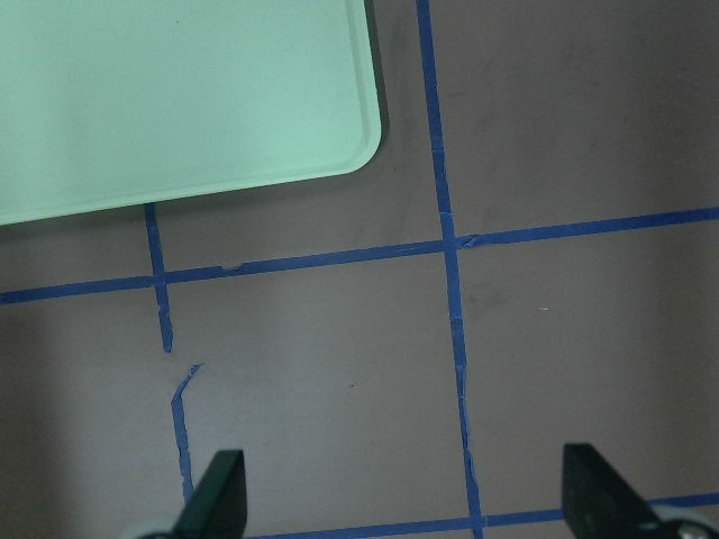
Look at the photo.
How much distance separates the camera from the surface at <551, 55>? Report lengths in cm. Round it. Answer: 42 centimeters
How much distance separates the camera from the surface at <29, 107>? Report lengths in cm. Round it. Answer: 43 centimeters
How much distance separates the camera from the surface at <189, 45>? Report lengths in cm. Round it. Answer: 42 centimeters
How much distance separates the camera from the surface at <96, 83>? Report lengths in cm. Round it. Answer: 43 centimeters
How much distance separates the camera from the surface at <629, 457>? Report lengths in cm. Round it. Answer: 44 centimeters
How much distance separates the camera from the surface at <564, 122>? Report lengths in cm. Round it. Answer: 42 centimeters
